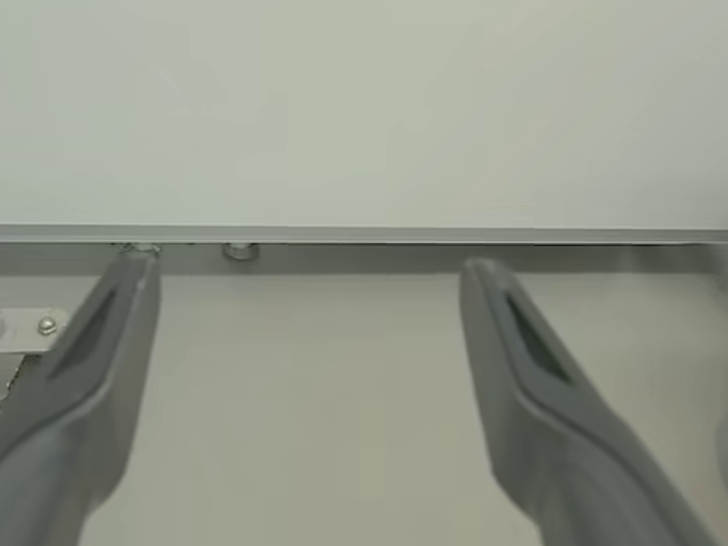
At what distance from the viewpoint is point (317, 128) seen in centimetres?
63.5

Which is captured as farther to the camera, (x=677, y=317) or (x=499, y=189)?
(x=677, y=317)

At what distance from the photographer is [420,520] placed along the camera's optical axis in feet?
1.947

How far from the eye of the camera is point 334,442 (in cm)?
62.9

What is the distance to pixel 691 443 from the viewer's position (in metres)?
0.702

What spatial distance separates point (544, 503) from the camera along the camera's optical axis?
81mm

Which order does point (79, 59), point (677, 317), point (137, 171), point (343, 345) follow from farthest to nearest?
point (677, 317), point (343, 345), point (137, 171), point (79, 59)

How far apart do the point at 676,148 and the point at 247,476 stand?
1.649 ft

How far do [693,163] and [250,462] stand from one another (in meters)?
0.510

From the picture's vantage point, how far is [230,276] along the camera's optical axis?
75.3 cm

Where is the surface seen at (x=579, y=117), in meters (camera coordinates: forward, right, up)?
(0.691, 0.193, 0.141)

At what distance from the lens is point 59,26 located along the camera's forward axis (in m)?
0.524

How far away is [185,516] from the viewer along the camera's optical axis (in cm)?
55.5

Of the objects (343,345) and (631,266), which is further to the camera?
(631,266)

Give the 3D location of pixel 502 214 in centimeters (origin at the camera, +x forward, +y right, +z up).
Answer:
(75.0, 13.5, 5.8)

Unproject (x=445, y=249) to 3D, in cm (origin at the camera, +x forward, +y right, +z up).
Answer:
(84.9, 9.1, 2.7)

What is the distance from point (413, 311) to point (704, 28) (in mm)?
360

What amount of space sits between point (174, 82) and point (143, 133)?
5.3 cm

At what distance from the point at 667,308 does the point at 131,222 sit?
567 millimetres

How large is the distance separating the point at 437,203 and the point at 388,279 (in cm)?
10.9

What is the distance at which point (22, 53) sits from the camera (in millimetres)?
531

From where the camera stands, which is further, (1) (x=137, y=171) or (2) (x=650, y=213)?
(2) (x=650, y=213)

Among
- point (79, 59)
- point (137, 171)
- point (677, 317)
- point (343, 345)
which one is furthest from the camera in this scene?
point (677, 317)
